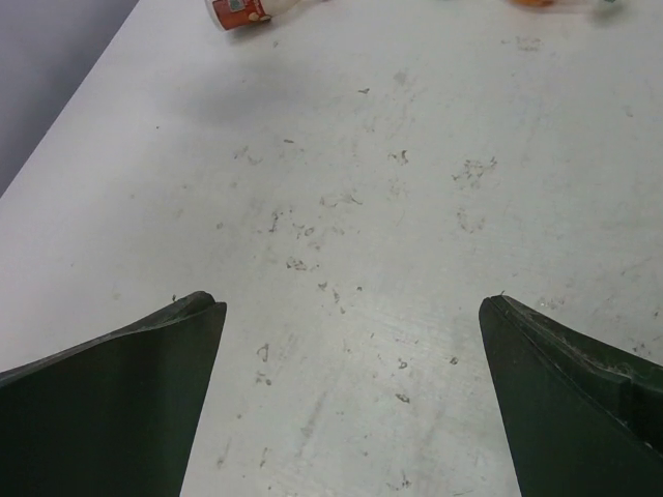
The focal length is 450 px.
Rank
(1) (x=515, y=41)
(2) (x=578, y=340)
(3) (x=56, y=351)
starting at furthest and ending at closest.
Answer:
(3) (x=56, y=351) → (1) (x=515, y=41) → (2) (x=578, y=340)

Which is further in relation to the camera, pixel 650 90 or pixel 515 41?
pixel 515 41

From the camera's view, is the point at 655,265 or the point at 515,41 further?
the point at 515,41

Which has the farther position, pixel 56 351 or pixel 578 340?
pixel 56 351

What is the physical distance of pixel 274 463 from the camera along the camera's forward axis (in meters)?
0.333

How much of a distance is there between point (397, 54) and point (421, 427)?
35.8cm

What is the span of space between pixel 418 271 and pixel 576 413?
0.883 feet

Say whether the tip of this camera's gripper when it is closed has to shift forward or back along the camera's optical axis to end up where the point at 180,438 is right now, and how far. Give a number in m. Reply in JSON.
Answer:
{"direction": "back", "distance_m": 0.029}

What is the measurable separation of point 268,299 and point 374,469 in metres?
0.162

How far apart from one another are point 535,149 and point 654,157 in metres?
0.085

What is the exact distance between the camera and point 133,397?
95 mm

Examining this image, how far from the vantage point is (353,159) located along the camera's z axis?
16.62 inches

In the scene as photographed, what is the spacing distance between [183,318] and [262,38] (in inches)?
20.16

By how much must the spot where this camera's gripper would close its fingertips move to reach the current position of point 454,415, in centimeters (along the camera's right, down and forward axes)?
(7.7, 9.5, 15.0)

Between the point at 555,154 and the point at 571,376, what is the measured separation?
0.311 metres

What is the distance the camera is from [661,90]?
0.337 meters

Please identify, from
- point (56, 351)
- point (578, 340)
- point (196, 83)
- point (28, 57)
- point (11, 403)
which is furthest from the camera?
point (28, 57)

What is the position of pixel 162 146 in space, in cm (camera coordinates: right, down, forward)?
(-19.6, -11.9, 53.4)

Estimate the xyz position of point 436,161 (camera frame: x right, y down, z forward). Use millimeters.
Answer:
(92, -76, 388)

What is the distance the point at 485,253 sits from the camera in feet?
1.108

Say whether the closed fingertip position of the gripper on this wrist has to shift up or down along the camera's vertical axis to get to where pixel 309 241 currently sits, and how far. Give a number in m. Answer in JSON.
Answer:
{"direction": "up", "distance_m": 0.024}

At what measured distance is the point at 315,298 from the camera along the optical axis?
1.236 ft

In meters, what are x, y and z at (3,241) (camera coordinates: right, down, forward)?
(-0.400, -0.008, 0.570)

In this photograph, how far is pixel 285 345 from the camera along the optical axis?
370 mm

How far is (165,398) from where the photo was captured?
4.33 inches

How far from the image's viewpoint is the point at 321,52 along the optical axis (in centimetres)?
50.2

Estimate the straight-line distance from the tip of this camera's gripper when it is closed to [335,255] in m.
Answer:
0.238
